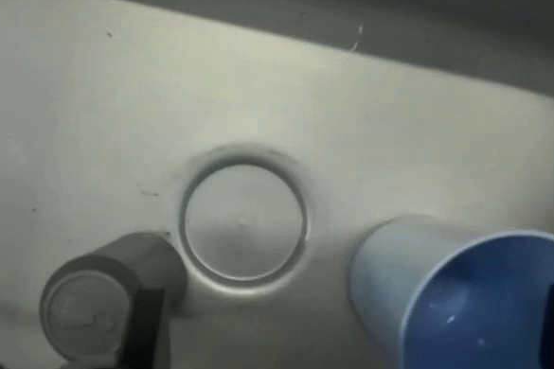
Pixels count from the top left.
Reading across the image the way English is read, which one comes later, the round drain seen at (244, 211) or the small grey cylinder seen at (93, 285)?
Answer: the round drain
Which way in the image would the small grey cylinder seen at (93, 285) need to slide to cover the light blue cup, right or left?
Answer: right
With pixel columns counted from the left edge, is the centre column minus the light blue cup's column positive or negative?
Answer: negative
